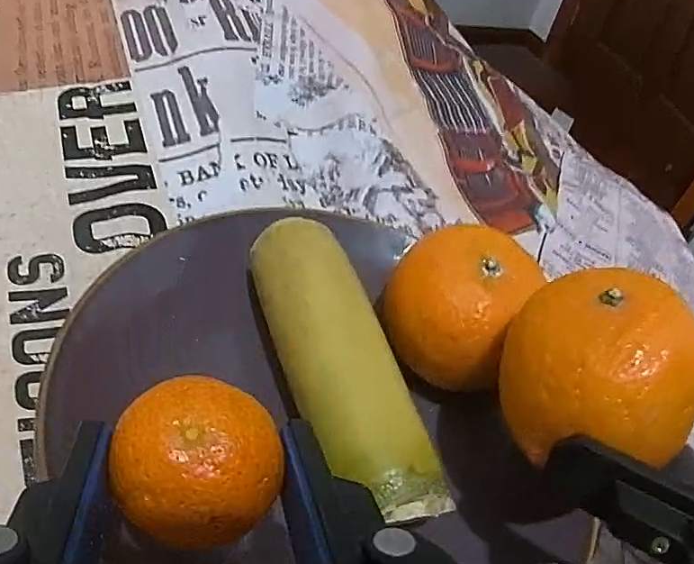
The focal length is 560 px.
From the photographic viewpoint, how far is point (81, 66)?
272 mm

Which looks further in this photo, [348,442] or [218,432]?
[348,442]

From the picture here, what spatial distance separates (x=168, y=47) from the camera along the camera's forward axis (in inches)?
11.58

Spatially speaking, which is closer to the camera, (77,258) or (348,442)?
(348,442)

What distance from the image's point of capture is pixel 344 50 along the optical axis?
0.321m

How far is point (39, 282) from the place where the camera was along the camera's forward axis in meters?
0.186

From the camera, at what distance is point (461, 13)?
1.750 meters

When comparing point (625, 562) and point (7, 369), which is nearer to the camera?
point (7, 369)

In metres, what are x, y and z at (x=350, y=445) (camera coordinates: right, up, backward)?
(0.002, -0.045, -0.151)

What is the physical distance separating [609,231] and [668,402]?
0.667 feet

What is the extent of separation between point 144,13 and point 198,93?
0.092 metres

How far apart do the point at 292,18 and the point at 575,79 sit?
1.951 m

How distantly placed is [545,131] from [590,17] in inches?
71.84

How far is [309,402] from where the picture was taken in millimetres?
164

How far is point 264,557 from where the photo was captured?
14.1 centimetres

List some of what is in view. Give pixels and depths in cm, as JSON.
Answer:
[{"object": "small mandarin", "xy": [196, 462], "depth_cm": 9.5}, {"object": "dark round plate", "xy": [179, 290], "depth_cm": 18.6}, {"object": "large orange", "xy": [603, 364], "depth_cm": 13.7}]

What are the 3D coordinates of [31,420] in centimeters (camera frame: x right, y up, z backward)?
(-9.7, -4.4, -15.0)

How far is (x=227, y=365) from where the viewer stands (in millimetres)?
180
